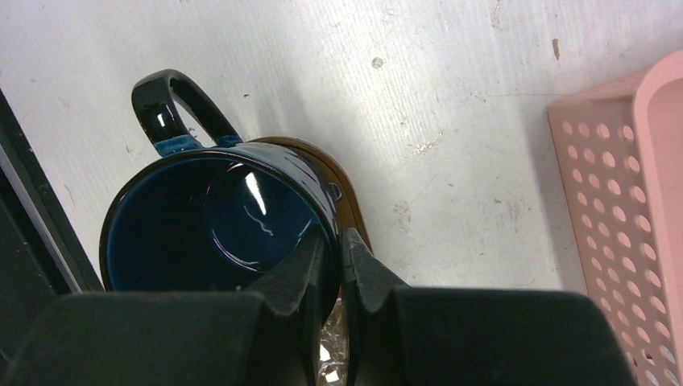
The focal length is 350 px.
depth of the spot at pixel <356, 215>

22.5cm

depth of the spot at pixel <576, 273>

24.2cm

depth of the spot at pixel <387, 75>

21.9cm

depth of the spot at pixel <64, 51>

22.3cm

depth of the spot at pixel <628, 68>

21.4cm

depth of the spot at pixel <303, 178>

13.2cm

